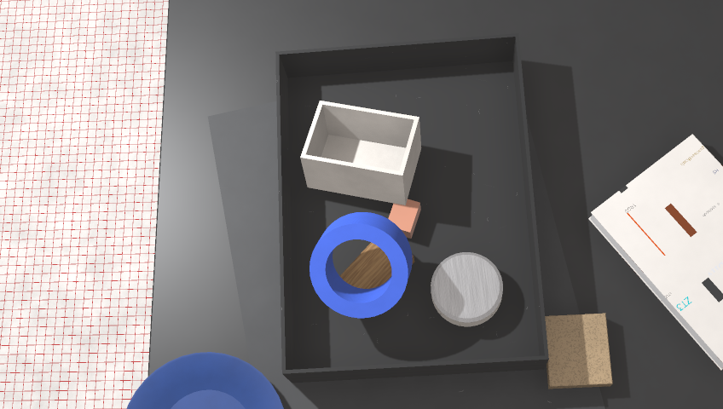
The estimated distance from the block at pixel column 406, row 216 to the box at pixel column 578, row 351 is 0.26 metres.
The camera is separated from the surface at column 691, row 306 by 1.27 metres.
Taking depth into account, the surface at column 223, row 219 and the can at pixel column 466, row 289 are 0.32 metres apart.
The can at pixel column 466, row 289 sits 1.29 metres from the camera.
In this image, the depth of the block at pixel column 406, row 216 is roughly 1.33 metres.
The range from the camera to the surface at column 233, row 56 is 1.45 metres.
